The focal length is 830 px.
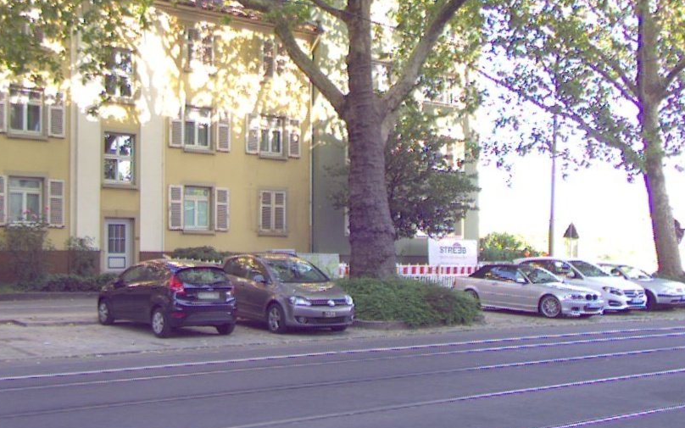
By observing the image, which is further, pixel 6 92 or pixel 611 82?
pixel 611 82

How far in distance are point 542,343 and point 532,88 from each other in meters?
20.2

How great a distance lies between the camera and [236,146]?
32391 millimetres

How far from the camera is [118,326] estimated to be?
55.7 ft

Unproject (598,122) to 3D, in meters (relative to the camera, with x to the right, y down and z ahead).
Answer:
(8.06, -2.79, 28.34)

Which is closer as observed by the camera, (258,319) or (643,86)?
(258,319)

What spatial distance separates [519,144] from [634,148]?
383 centimetres

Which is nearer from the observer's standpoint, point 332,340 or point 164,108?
point 332,340

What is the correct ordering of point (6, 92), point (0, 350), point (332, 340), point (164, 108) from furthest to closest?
1. point (164, 108)
2. point (6, 92)
3. point (332, 340)
4. point (0, 350)

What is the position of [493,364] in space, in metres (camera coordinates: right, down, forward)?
(1.96, 1.93, 11.38)

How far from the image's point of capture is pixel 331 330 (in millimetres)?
17419

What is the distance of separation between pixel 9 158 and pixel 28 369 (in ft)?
58.2

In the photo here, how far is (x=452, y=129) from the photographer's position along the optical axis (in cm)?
3988

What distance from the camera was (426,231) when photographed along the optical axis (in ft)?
112

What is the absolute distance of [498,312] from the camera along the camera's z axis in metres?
23.0

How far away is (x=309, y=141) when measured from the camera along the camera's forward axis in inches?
1364

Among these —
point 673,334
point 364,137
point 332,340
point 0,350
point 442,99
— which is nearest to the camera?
point 0,350

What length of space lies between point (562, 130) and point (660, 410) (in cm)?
2517

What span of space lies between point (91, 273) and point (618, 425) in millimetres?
19484

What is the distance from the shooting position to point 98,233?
2815 centimetres

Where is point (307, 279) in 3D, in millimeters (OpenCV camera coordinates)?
(-774, 1321, 17623)

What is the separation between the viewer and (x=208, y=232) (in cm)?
3135

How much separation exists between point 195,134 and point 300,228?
5.89 metres
